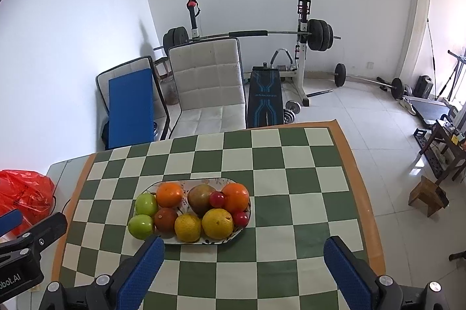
How wide does the hand have to open to take the lemon @ (218,224), in millimeters?
Answer:
~60 millimeters
The dark red fruit @ (216,200) from the lemon @ (218,224), distance, in millimeters?
Answer:
~50 millimeters
